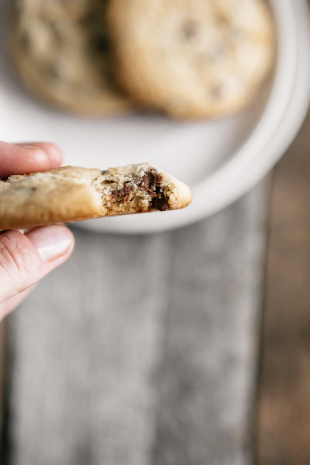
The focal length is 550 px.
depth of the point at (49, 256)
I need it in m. ~0.189 m
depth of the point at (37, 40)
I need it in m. ~0.227 m
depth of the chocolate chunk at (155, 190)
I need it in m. ~0.156 m
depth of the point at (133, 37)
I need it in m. ~0.218 m
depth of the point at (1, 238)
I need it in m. ~0.169 m
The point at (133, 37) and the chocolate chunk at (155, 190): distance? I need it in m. ~0.090 m
